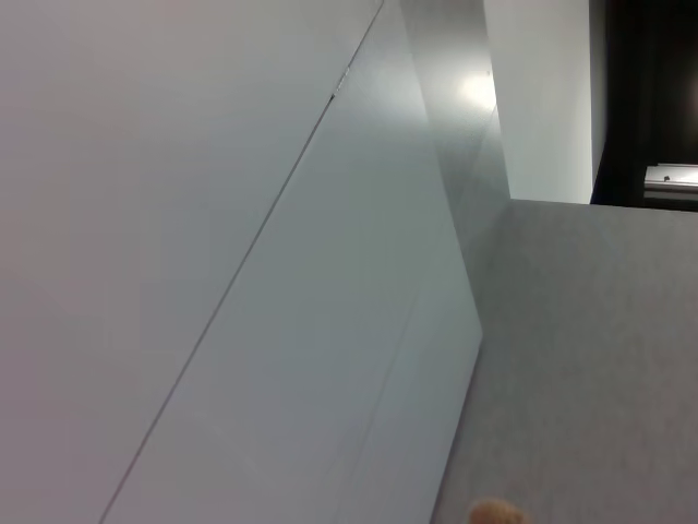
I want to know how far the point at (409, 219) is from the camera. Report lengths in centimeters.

80.9 cm

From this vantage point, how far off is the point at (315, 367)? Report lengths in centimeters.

64.3 cm

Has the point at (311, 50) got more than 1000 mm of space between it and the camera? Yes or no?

no

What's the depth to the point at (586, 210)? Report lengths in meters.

1.265 m

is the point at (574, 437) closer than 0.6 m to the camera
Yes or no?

no

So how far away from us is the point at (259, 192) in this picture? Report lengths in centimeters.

53.1 cm

